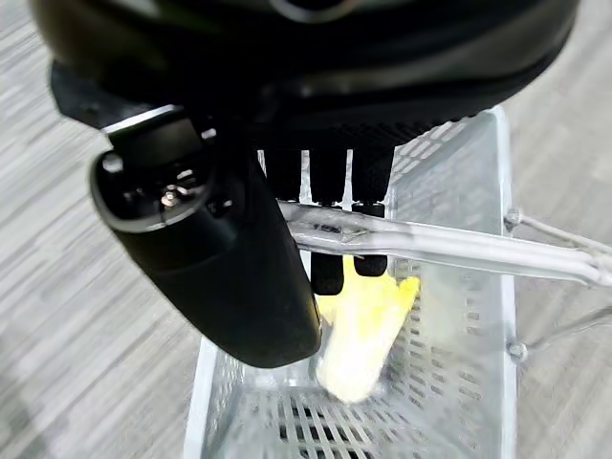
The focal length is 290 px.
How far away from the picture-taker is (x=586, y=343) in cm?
55.2

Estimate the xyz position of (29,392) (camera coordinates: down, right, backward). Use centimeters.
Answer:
(34.0, -60.8, -62.6)

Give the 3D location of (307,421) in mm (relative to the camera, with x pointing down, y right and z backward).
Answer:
(179, 2, -284)

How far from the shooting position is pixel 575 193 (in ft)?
2.226

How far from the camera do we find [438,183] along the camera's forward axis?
1.018 feet

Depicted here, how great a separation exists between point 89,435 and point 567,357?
3.124 ft

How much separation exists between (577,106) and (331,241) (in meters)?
1.043

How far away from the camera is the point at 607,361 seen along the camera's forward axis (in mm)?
537

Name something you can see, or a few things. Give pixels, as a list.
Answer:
- pale yellow leafy vegetable (359, 335)

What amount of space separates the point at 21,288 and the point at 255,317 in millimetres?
980

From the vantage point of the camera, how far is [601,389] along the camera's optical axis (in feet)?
1.711

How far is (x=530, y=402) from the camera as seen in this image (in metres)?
0.528

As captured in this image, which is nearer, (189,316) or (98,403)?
(189,316)

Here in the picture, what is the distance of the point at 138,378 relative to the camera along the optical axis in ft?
2.008

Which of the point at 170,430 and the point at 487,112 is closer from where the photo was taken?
the point at 487,112

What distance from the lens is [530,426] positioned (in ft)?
1.686

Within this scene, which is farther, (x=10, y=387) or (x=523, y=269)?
(x=10, y=387)

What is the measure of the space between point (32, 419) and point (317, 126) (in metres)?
0.892
